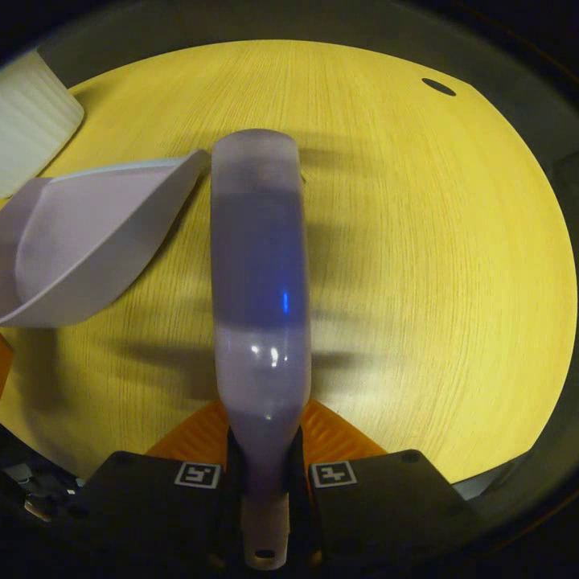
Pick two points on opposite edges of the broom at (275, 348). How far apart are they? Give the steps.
Physical span ~ 3.8 cm
Endpoints: (215, 351), (309, 347)
Span in the image = sqrt((309 - 215)**2 + (351 - 347)**2) = 94 px
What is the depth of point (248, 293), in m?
0.095
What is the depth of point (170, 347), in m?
0.142
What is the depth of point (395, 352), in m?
0.125
